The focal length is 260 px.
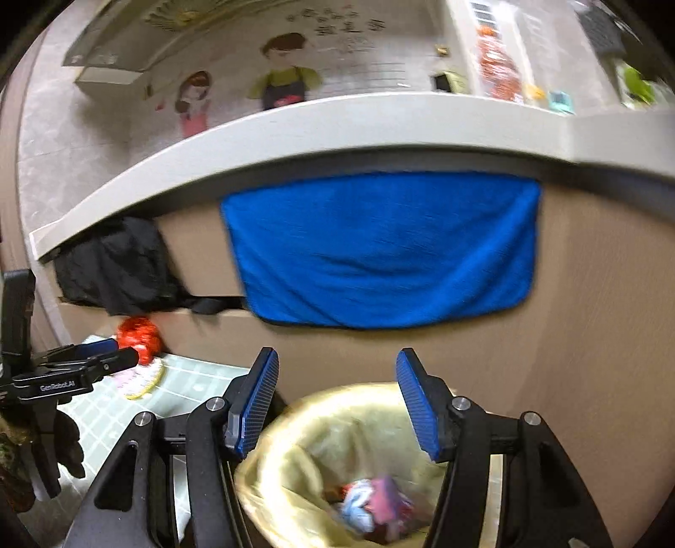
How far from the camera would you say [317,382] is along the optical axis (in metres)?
0.363

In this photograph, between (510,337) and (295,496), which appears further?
(510,337)

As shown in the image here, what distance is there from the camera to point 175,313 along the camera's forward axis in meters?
0.368

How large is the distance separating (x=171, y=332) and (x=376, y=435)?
1.234ft

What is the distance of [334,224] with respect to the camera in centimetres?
25.7

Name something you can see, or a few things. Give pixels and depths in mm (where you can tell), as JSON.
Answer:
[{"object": "pink sponge", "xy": [371, 501]}, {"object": "yellow bag", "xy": [320, 429], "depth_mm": 271}, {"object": "blue towel", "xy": [379, 252], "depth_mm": 259}]

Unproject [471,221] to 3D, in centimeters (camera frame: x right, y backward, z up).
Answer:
(13.6, -23.1, 6.5)

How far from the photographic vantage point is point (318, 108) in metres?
0.199

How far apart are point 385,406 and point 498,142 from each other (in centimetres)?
31.4

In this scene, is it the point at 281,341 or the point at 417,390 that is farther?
the point at 281,341

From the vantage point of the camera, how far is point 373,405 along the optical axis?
0.290 metres

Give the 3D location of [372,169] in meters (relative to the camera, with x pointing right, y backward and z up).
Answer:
(0.036, -0.238, 0.115)

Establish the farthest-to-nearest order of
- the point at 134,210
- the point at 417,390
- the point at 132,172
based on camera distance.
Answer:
1. the point at 134,210
2. the point at 132,172
3. the point at 417,390

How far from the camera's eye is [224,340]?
0.365 meters

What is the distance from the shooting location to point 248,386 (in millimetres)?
87

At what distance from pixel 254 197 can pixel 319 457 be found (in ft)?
1.023

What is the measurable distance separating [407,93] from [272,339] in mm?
333

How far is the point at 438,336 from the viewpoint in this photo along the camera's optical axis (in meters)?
0.300
